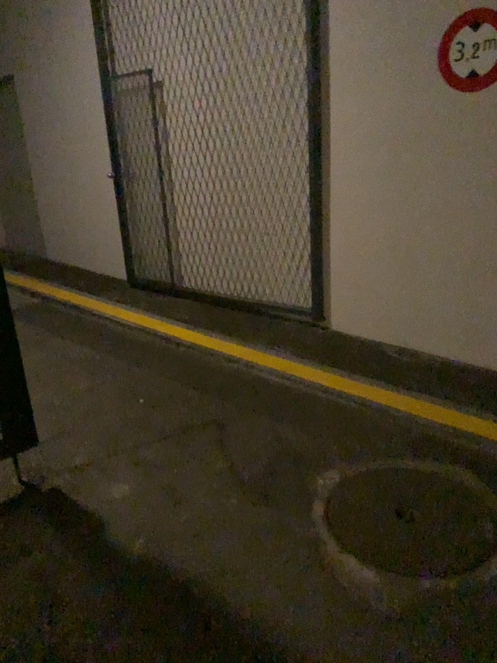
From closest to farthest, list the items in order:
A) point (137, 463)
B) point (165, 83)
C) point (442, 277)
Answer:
point (137, 463)
point (442, 277)
point (165, 83)

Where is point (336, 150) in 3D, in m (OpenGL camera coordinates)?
(0.58, 1.14, -3.56)

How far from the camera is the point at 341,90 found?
11.2 feet

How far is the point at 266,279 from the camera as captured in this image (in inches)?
170

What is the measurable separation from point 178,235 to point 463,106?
106 inches

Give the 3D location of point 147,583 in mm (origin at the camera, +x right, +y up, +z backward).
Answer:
(-352, -910, -1913)

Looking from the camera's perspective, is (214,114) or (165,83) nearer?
(214,114)

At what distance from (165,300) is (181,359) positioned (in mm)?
1320

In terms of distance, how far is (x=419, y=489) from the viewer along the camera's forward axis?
2322 millimetres

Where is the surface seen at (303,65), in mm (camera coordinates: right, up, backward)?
(363, 1698, -3557)

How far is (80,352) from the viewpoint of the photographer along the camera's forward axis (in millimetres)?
4055

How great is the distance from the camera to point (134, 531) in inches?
85.4

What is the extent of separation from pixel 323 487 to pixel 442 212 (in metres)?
1.78

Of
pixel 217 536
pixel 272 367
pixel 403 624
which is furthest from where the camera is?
pixel 272 367

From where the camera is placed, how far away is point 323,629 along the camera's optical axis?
1695mm

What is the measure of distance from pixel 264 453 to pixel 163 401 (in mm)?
837

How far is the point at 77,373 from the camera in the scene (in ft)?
12.1

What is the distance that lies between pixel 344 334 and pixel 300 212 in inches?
36.6

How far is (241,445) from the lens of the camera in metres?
2.73

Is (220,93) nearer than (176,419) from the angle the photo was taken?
No

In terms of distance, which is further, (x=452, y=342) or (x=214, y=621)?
(x=452, y=342)

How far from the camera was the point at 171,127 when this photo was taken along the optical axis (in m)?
4.61

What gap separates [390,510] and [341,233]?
6.72ft
